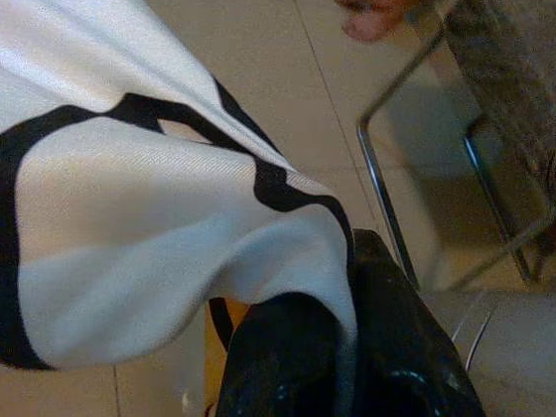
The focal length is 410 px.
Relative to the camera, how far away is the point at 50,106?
72mm

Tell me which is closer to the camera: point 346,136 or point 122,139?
point 122,139

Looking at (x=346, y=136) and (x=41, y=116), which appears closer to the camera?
(x=41, y=116)

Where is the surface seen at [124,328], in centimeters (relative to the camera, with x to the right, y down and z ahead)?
(-2.4, 1.9, 6.4)

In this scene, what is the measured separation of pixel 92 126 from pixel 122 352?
3.8 centimetres

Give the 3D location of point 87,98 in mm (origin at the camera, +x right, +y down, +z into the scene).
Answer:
(-35, -20, 76)

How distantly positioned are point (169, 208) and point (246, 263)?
0.051 ft

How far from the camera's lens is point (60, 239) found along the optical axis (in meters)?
0.063

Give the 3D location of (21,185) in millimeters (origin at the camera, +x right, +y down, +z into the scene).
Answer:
(-38, -3, 61)

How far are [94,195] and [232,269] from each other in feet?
0.080

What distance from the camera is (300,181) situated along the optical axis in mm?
73

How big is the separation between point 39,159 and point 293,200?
40 millimetres

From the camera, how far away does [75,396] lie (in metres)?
0.601

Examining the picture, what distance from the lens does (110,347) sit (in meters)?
0.064

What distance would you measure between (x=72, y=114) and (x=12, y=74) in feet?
0.048

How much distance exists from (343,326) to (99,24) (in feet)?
0.248

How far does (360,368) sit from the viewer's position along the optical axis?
60 millimetres

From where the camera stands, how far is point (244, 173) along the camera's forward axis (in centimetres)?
6.9

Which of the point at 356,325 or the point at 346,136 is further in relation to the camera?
the point at 346,136

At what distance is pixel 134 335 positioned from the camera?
64 millimetres

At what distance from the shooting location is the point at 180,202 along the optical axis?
0.067 metres
